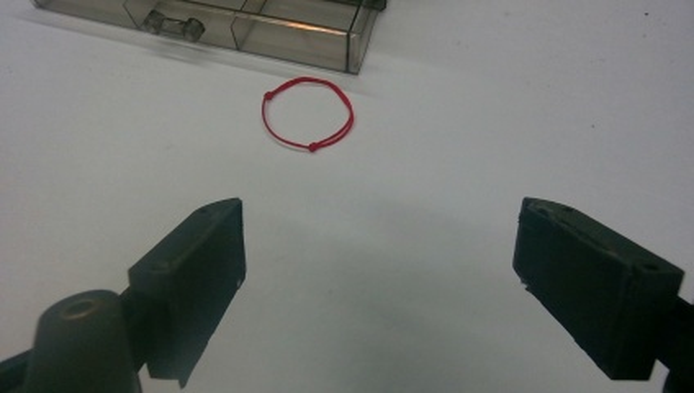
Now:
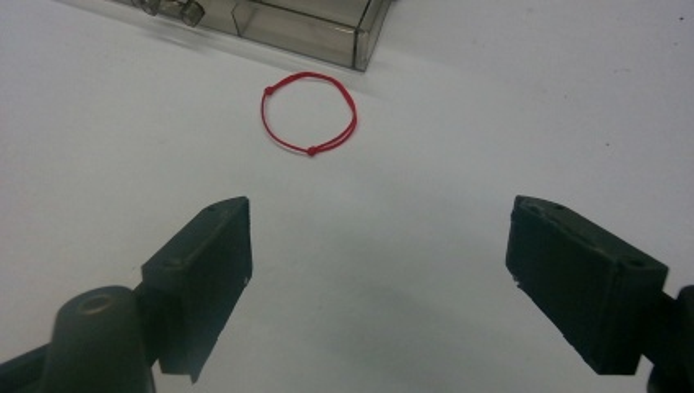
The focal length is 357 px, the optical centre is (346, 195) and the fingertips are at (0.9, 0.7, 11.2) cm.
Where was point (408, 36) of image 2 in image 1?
[396, 42]
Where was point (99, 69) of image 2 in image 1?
[105, 86]
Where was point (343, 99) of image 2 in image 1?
[339, 100]
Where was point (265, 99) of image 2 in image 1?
[266, 103]
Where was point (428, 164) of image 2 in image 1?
[424, 154]
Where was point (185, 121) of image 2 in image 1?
[189, 128]
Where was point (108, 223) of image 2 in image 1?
[116, 225]
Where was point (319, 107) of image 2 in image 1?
[318, 107]
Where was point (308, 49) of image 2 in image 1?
[303, 58]
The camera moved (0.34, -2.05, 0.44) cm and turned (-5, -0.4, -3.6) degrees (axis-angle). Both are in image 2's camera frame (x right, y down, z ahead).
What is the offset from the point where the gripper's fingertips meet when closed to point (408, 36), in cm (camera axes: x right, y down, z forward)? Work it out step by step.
Match in image 1: (396, 42)
Lens distortion: small
Without the rotation = (396, 42) rotated by (5, 0.4, 3.6) degrees = (412, 7)
Shift in y = 7 − 36 = -29 px
Pixels from centre = 7 − 195 = -188 px
Depth = (focal length × move down − pixels from centre × move ahead) / shift = (357 × (-2.05) − (-188) × 0.44) / (-29) = (-731.85 − (-82.72)) / (-29) = -649.13 / (-29) = 22.4 cm
Right of the camera = (x − centre x) × depth / focal length = (408 − 346) × 22.4 / 357 = 3.9 cm
Down from the camera = (y − centre y) × depth / focal length = (36 − 195) × 22.4 / 357 = -10.0 cm
Offset = (right, down, depth) − fingertips = (3.9, -10.0, 22.4) − (0.9, 0.7, 11.2) = (3.0, -10.7, 11.2) cm
Would closing now pinch that exact spot? no
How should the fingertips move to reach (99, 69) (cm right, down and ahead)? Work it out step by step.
Match in image 1: (105, 86)
Lens distortion: small
Without the rotation = (105, 86) rotated by (5, 0.4, 3.6) degrees = (109, 36)
Shift in y = 36 − 69 = -33 px
Pixels from centre = 36 − 195 = -159 px
Depth = (focal length × move down − pixels from centre × move ahead) / shift = (357 × (-2.05) − (-159) × 0.44) / (-33) = (-731.85 − (-69.96)) / (-33) = -661.89 / (-33) = 20.1 cm
Right of the camera ≈ -14.1 cm
Down from the camera ≈ -7.2 cm
Offset = (right, down, depth) − fingertips = (-14.1, -7.2, 20.1) − (0.9, 0.7, 11.2) = (-15.0, -7.9, 8.9) cm
Would closing now pinch that exact spot? no
